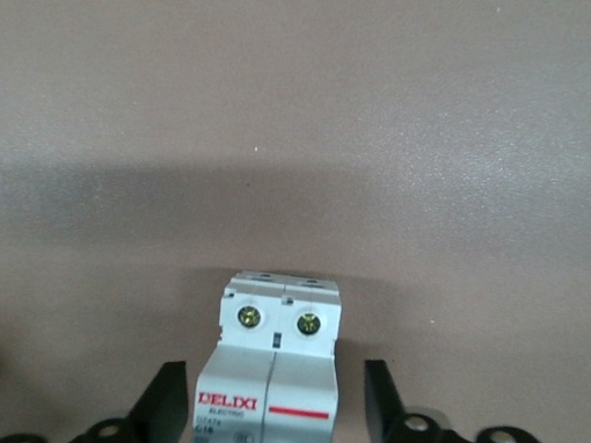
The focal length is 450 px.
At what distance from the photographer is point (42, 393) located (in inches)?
7.15

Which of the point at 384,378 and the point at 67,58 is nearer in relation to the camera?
the point at 384,378

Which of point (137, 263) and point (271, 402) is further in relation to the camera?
point (137, 263)

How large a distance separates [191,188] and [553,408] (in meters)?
0.164

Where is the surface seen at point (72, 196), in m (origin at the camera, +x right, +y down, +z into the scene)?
(-0.086, -0.010, 0.174)

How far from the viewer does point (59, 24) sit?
0.168 m

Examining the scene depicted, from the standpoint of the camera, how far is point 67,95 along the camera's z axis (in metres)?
0.171

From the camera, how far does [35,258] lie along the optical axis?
0.580 ft

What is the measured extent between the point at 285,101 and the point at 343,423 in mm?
127

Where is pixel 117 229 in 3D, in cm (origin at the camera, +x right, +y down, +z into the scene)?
(-6.9, 0.3, 17.4)

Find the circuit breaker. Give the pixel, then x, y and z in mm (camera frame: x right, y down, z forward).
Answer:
(271, 384), at (-6, 42, 116)

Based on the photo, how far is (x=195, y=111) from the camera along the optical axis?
0.169 meters

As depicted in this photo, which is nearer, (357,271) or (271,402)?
(271,402)

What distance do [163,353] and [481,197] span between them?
136 mm

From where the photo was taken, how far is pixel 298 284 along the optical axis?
156 mm

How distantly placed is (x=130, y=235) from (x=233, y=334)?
0.225 feet

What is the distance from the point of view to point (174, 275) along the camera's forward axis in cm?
17.5

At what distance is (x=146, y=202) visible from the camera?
0.173 meters
